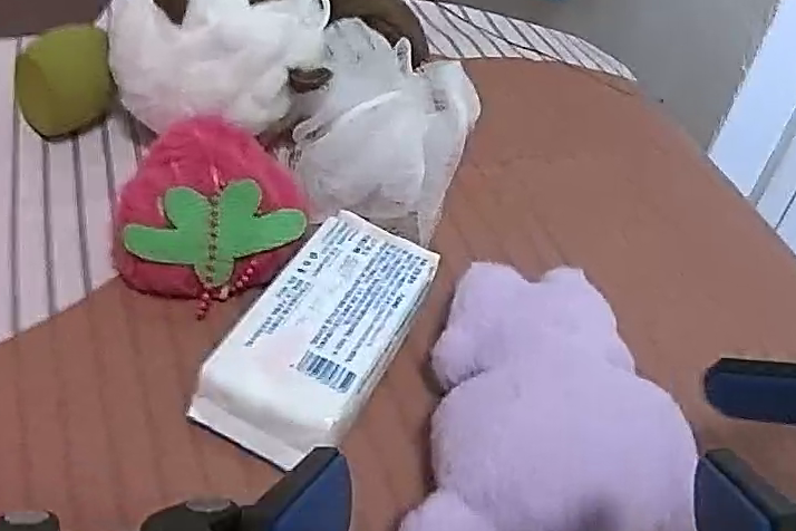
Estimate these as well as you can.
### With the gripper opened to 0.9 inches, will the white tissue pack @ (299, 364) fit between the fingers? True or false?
False.

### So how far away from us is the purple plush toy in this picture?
8.3 inches.

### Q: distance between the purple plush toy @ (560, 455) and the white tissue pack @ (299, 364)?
3.0 inches.

